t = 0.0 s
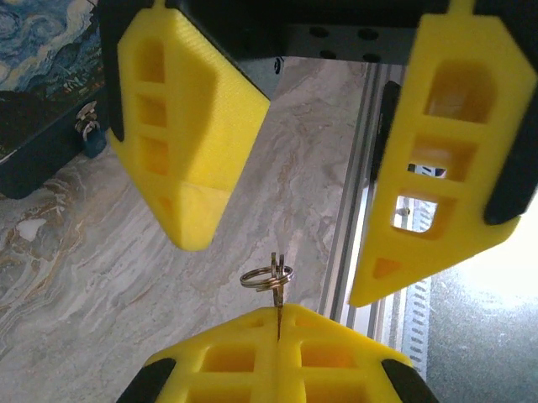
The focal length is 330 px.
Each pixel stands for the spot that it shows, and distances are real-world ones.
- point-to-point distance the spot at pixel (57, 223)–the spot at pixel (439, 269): 32.5 centimeters
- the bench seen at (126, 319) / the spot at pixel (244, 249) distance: 13.2 centimeters
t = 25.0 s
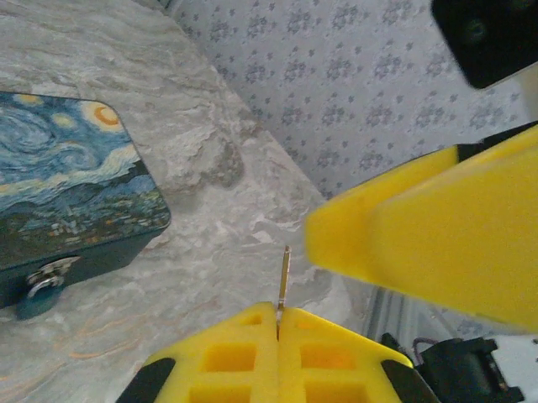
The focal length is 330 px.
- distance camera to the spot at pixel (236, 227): 42.5 centimeters
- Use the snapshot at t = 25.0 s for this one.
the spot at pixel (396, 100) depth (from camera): 59.5 centimeters
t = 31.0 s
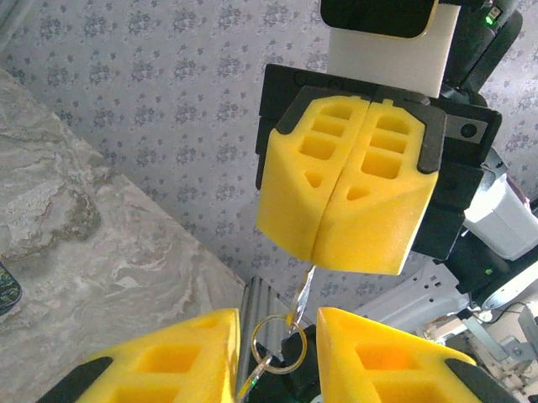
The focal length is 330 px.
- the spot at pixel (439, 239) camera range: 14.7 centimeters
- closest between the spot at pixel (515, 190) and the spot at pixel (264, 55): The spot at pixel (515, 190)
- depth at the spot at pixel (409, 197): 8.6 centimeters
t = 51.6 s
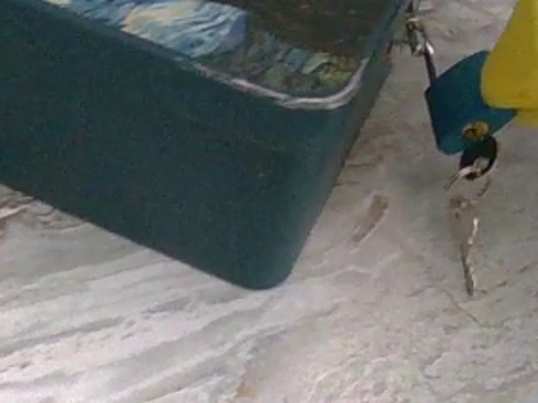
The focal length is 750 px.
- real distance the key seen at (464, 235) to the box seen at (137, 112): 11.8 centimeters
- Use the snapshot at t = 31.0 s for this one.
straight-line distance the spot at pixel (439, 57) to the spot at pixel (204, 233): 68.5 centimeters
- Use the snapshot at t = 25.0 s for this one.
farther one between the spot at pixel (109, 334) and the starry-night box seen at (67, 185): The spot at pixel (109, 334)
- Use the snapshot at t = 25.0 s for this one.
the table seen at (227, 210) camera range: 43.1 centimeters
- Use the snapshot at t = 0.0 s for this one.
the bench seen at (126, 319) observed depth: 29.2 centimeters
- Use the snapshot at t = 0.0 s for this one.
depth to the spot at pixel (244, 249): 35.9 centimeters
